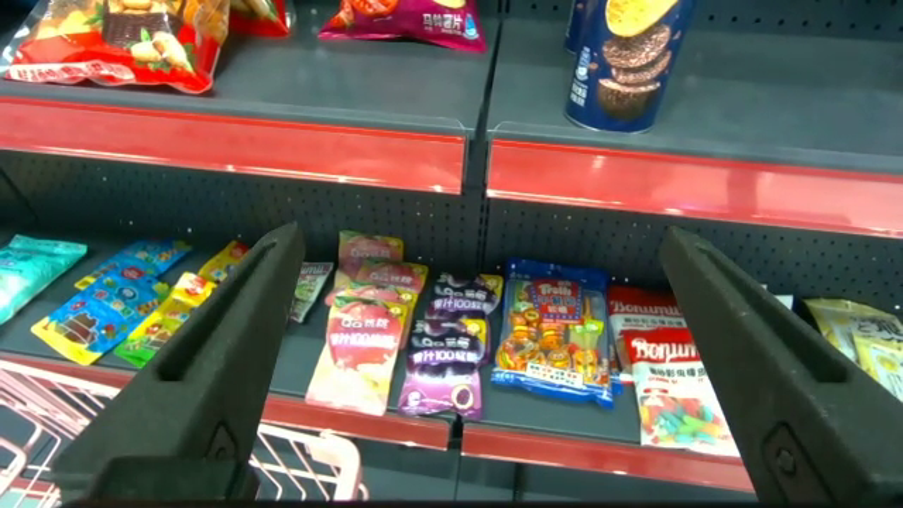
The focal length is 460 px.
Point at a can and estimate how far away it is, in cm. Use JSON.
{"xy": [635, 28], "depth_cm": 28.3}
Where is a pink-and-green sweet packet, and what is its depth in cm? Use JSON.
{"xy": [440, 21], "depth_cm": 43.9}
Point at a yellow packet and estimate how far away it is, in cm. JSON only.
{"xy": [212, 267], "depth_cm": 77.2}
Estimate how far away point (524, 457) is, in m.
0.60
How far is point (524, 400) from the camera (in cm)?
61.2
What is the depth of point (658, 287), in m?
0.77
